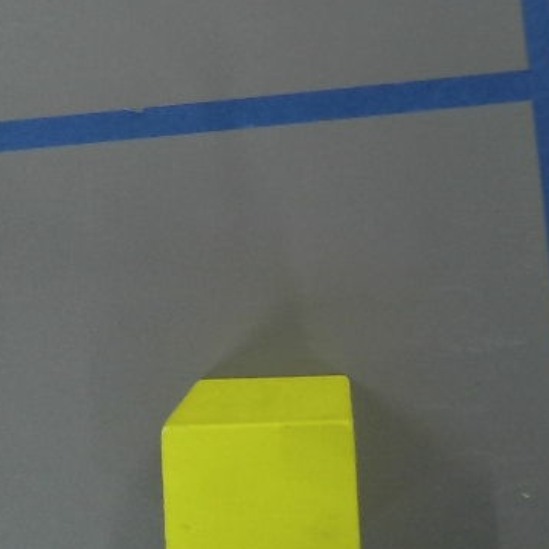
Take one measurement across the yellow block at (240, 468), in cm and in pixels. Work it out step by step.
Actual size ≈ 4.8 cm
Opposite edges: (164, 471), (354, 465)
Size in pixels = √((354 − 164)² + (471 − 465)²) = 190 px
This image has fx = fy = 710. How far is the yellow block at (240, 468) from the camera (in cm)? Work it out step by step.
Depth = focal length × actual size ÷ size in pixels = 710 × 4.8 ÷ 190 = 17.9 cm
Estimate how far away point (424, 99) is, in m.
0.229
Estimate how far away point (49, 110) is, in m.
0.236
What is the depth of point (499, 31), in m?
0.228
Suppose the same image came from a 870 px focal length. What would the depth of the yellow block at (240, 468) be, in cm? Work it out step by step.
Depth = focal length × actual size ÷ size in pixels = 870 × 4.8 ÷ 190 = 22.0 cm
